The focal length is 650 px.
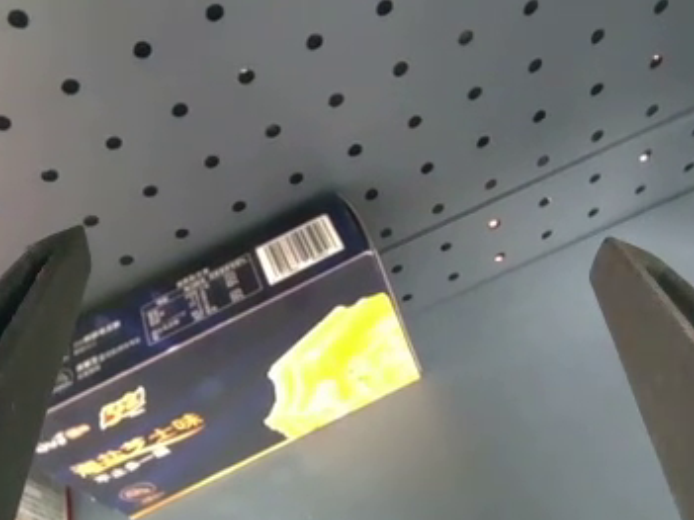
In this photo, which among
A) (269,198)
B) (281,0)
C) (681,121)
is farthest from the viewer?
(681,121)

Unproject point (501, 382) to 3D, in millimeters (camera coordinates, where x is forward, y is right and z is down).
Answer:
(306, 71, 57)

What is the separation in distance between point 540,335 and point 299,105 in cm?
16.5

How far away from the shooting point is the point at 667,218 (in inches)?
13.23

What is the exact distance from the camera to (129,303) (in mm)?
247

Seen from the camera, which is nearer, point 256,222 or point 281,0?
point 281,0

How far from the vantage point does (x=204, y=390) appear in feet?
0.832

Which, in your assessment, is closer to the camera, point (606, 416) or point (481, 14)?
point (481, 14)

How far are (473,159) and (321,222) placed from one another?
0.241 ft

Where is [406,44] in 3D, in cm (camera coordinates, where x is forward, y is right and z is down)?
(22.7, 2.0, -7.3)

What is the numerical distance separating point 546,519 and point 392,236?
13.3 cm

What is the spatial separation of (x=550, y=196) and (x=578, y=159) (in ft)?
0.067

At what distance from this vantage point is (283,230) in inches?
9.87

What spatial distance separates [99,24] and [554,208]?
21.8cm

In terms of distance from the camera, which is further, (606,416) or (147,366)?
(606,416)

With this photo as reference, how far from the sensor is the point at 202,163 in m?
0.229

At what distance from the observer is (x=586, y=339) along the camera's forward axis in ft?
1.015

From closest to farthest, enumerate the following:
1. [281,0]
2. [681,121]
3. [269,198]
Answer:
[281,0] → [269,198] → [681,121]

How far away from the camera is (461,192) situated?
288 millimetres

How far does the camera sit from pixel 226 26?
19.7 centimetres

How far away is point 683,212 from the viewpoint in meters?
0.336

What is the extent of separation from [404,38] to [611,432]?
0.601 feet

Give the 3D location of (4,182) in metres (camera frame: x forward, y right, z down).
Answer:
(0.205, -0.112, -0.026)
